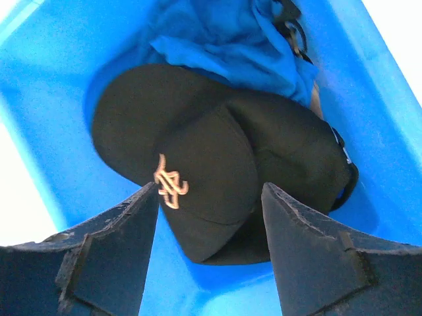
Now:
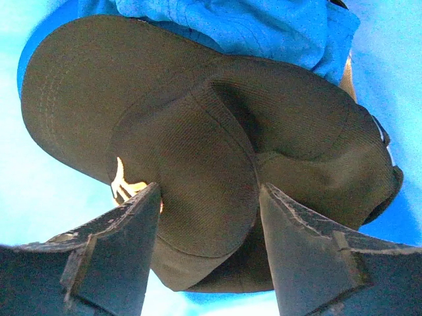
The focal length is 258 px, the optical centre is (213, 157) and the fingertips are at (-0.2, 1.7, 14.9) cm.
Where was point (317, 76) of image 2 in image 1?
[293, 102]
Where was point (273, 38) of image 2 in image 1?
[264, 78]
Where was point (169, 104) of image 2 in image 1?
[196, 119]
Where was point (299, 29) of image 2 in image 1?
[279, 73]
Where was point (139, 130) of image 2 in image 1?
[175, 136]
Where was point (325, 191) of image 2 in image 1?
[305, 181]
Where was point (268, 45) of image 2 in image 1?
[260, 82]
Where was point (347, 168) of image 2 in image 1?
[317, 165]
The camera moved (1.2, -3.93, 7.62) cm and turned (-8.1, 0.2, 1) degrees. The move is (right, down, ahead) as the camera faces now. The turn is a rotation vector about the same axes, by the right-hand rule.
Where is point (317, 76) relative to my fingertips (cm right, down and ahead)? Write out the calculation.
Match in image 1: (293, 102)
Lens distortion: small
Corrected for the turn = (293, 102) rotated by (8.1, -0.2, -1) degrees = (294, 61)
Disparity in x = 294 - 317 = -23 px
Pixels from centre = 294 - 213 = 81 px
Depth = (focal length · move right - pixels from centre · move ahead) / disparity = (258 · 1.2 - 81 · 7.62) / (-23) = (309.6 - 617.22) / (-23) = -307.62 / (-23) = 13.4 cm
Right of the camera = (x - centre x) · depth / focal length = (317 - 213) · 13.4 / 258 = 5.4 cm
Down from the camera = (y - centre y) · depth / focal length = (76 - 157) · 13.4 / 258 = -4.2 cm
From the fingertips = (right, down, depth) - fingertips = (5.4, -4.2, 13.4) - (-0.2, 1.7, 14.9) = (5.6, -5.9, -1.5) cm
If I closed now, would that point be between the fingertips? no
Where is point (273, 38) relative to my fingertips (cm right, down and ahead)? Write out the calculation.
Match in image 1: (264, 78)
Lens distortion: small
Corrected for the turn = (264, 78) rotated by (8.1, -0.2, -1) degrees = (264, 35)
Disparity in x = 264 - 273 = -9 px, too small to triangulate
Estimated depth ≈ 14.0 cm
Right of the camera = (x - centre x) · depth / focal length = (273 - 213) · 14.0 / 258 = 3.3 cm
Down from the camera = (y - centre y) · depth / focal length = (38 - 157) · 14.0 / 258 = -6.5 cm
From the fingertips = (right, down, depth) - fingertips = (3.3, -6.5, 14.0) - (-0.2, 1.7, 14.9) = (3.5, -8.2, -0.9) cm
If I closed now, would that point be between the fingertips? no
